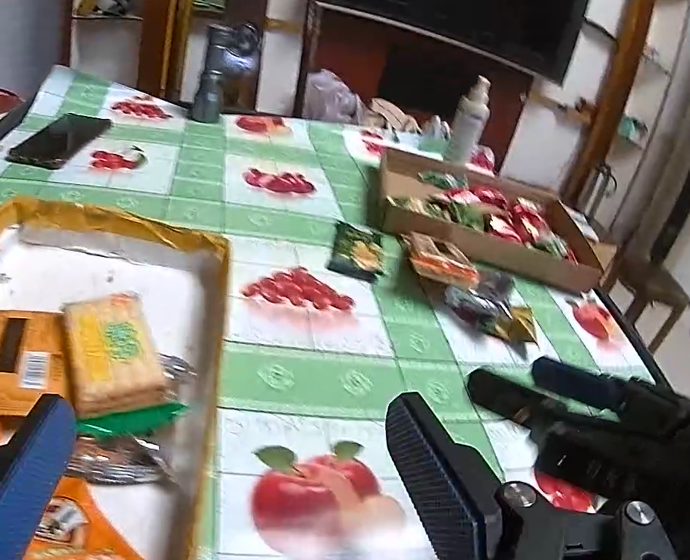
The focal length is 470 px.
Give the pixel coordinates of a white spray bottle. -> x=469, y=117
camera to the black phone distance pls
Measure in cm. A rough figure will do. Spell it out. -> Forty-eight centimetres
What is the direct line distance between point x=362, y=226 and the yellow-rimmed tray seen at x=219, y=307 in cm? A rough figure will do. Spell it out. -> Twenty-five centimetres
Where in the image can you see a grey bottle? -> x=211, y=95
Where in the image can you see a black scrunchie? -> Black scrunchie not visible
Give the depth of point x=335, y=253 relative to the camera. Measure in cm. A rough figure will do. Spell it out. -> Forty-five centimetres
